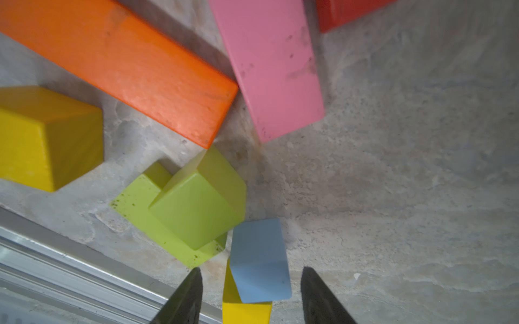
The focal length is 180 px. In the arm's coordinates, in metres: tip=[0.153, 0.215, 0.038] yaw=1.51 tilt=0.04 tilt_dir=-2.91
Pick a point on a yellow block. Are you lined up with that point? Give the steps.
Yellow block: pixel (246, 311)
Where the gripper would land: (252, 275)
Gap right in the picture ≈ -0.003 m
Gap up in the picture ≈ -0.026 m
Picture right, in the arm's axes = (cos(yaw), sin(yaw)) = (cos(1.51), sin(1.51)) = (0.061, 0.998)
Picture up, in the arm's axes = (-sin(yaw), cos(yaw)) = (-0.998, 0.061)
Move = gap right * picture right + gap up * picture up = -0.003 * (0.061, 0.998) + (-0.026) * (-0.998, 0.061) = (0.026, -0.005) m
New position = tip + move = (0.153, 0.215) + (0.026, -0.005) = (0.179, 0.210) m
Length of the move = sqrt(0.026^2 + (-0.005)^2) = 0.026 m
Lined up (within 0.02 m)? 0.026 >= 0.02, so no
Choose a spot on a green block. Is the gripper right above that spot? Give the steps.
Green block: pixel (196, 207)
Where the gripper would land: (252, 275)
Gap right in the picture ≈ -0.024 m
Gap up in the picture ≈ 0.040 m
Picture right, in the arm's axes = (cos(yaw), sin(yaw)) = (cos(1.51), sin(1.51)) = (0.061, 0.998)
Picture up, in the arm's axes = (-sin(yaw), cos(yaw)) = (-0.998, 0.061)
Move = gap right * picture right + gap up * picture up = -0.024 * (0.061, 0.998) + 0.040 * (-0.998, 0.061) = (-0.041, -0.022) m
New position = tip + move = (0.153, 0.215) + (-0.041, -0.022) = (0.112, 0.193) m
Length of the move = sqrt((-0.041)^2 + (-0.022)^2) = 0.047 m
Lined up (within 0.02 m)? 0.047 >= 0.02, so no
